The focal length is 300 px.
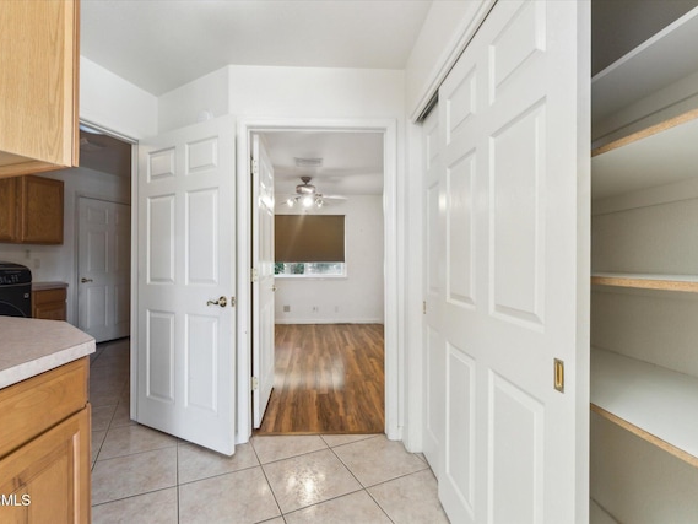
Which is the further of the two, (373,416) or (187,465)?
(373,416)

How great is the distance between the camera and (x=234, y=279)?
5.82 feet

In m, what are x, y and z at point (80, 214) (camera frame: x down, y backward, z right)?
(-0.64, -3.83, -3.65)

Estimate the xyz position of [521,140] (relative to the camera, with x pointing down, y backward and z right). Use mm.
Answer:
(-339, -855, 479)

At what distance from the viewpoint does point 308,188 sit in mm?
4311

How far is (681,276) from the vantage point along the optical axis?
29.0 inches

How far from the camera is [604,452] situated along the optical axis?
1.01 metres

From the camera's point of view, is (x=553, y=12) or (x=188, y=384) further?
(x=188, y=384)

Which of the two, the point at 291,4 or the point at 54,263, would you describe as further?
the point at 54,263

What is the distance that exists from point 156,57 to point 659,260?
8.43 feet

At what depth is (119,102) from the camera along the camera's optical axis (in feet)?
6.35

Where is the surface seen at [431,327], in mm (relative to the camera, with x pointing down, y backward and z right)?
(362, -1674, 449)

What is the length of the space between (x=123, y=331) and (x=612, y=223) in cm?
545

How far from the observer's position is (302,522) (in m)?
1.31

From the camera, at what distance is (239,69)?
1.90 meters

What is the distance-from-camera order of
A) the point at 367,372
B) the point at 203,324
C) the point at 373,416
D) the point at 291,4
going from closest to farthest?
the point at 291,4 → the point at 203,324 → the point at 373,416 → the point at 367,372

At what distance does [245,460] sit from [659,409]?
72.4 inches

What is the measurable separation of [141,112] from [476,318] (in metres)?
2.54

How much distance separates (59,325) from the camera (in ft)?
3.10

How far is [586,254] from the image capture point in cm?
67

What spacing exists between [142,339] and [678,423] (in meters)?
2.54

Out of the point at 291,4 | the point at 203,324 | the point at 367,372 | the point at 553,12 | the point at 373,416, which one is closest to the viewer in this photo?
the point at 553,12

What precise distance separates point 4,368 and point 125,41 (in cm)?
192
